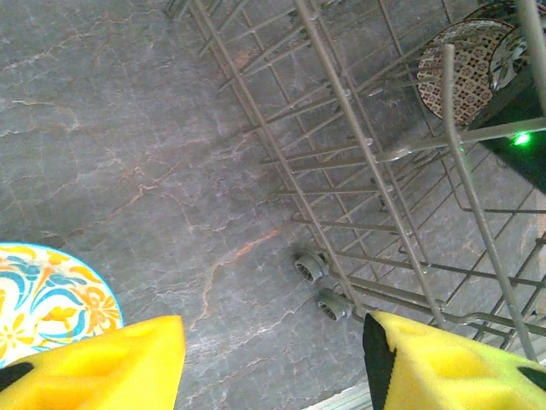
**Please report the distance between the lens and the worktop seen at (129, 128).**
Roughly 27.1 centimetres from the viewpoint.

**Quick one: depth of the orange-teal bowl seen at (47, 299)?**
The depth is 21.9 centimetres.

**Please tell me whether the point at (507, 243) or the point at (182, 390) is farther from the camera.**
It would be the point at (507, 243).

**Range to the point at (383, 339)?**
I'd estimate 7.8 centimetres.

